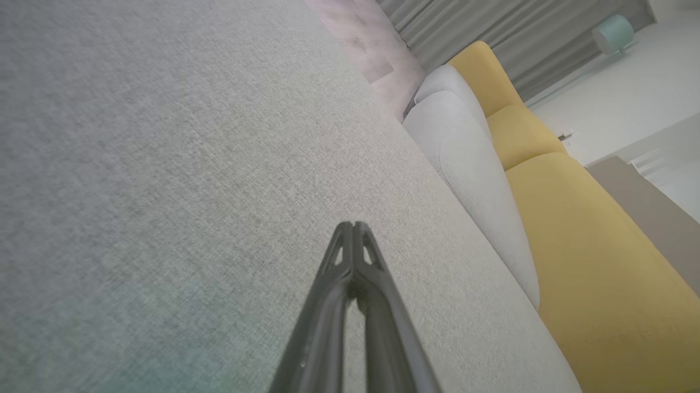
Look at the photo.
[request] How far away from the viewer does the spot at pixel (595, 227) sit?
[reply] Roughly 88.6 cm from the viewpoint.
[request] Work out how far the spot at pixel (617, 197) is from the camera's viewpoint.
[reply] Close to 125.8 cm.
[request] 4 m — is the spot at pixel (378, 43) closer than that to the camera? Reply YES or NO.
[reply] YES.
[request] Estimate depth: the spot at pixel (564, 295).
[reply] Its depth is about 76.3 cm.
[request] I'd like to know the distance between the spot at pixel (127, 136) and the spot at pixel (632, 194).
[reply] approx 180.6 cm
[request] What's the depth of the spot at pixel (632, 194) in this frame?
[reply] About 121.4 cm.
